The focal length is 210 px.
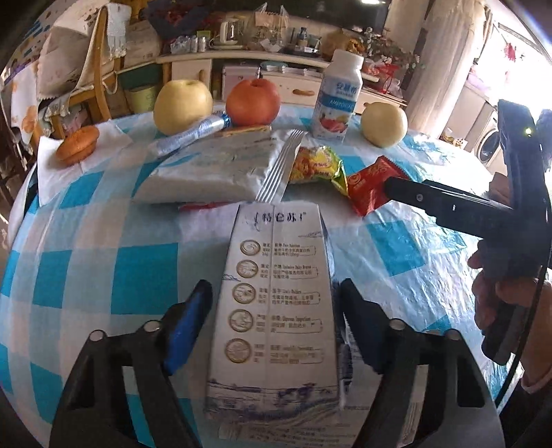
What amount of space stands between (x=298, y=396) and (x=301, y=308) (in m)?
0.041

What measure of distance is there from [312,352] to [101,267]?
0.162 m

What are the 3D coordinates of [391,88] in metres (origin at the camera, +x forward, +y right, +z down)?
(1.149, 0.839, -1.036)

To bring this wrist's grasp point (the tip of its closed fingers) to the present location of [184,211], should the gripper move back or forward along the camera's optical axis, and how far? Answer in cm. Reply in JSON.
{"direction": "forward", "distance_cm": 3.8}

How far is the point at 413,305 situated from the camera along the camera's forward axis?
5.73 inches

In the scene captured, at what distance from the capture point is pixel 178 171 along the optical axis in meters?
0.148

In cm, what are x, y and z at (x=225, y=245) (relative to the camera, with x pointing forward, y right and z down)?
(15.6, -3.9, 1.3)

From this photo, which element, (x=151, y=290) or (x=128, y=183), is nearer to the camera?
(x=151, y=290)

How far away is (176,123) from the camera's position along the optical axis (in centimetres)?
20.6

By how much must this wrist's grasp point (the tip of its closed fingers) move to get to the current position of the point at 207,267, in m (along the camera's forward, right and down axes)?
(0.013, -0.049, -0.007)

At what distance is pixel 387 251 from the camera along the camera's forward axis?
17.6cm

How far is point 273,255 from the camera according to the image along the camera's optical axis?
0.368 ft

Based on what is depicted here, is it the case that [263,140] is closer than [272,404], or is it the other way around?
[272,404]

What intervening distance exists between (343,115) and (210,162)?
0.656 feet

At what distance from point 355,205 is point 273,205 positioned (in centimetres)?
10.0

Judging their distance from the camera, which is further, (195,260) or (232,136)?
(232,136)

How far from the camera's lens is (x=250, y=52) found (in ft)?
2.953

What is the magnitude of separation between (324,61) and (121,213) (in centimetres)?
144.7

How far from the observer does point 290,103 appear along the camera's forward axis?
119.2cm

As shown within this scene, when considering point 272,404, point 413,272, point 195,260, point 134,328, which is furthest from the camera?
point 413,272

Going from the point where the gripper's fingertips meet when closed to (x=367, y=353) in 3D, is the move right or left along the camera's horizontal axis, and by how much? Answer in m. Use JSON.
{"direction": "right", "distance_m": 0.037}

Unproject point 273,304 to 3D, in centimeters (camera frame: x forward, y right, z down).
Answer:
(9.3, -0.2, 3.5)

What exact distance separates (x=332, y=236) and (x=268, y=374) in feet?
0.422

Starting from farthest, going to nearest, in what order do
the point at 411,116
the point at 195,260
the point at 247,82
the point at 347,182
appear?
1. the point at 411,116
2. the point at 247,82
3. the point at 347,182
4. the point at 195,260

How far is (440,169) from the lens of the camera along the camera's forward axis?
0.319m

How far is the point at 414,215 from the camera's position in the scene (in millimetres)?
215

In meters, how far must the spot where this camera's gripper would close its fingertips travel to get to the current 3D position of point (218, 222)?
0.072
